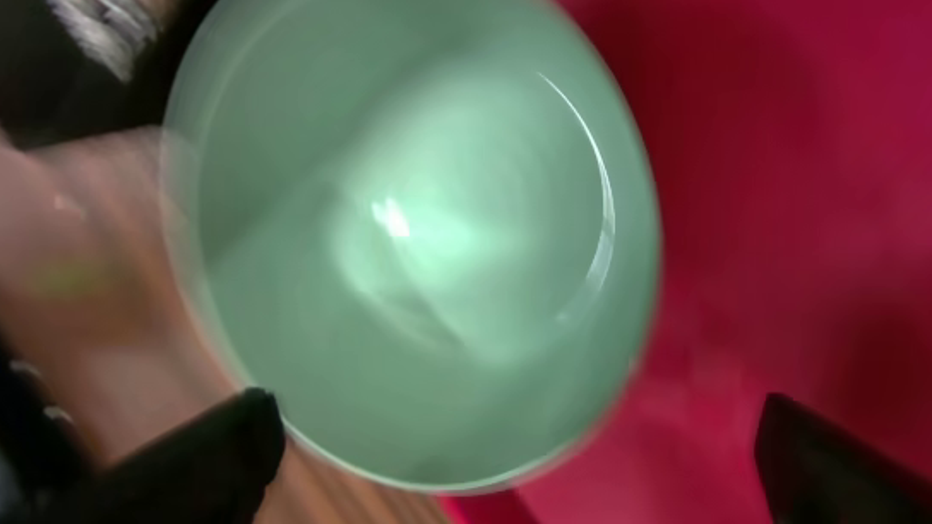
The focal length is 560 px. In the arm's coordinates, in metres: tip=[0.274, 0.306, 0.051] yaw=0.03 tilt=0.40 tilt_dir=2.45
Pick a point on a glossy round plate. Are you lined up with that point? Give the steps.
Glossy round plate: pixel (418, 242)
Spot straight below the gripper: (574, 317)
Error right in the image ~ -0.044 m
Error up in the image ~ 0.017 m
Image right, in the arm's axes = (cos(yaw), sin(yaw)) = (cos(0.03), sin(0.03)) = (1.000, 0.030)
Image up, in the arm's axes = (-sin(yaw), cos(yaw)) = (-0.030, 1.000)
Move = error right * image right + error up * image up = -0.044 * (1.000, 0.030) + 0.017 * (-0.030, 1.000) = (-0.045, 0.016) m
New position = tip + move = (0.274, 0.306) + (-0.045, 0.016) = (0.229, 0.322) m
Length of the move = sqrt((-0.045)**2 + 0.016**2) = 0.048 m
Lined up (within 0.02 m)? 0.048 >= 0.02, so no
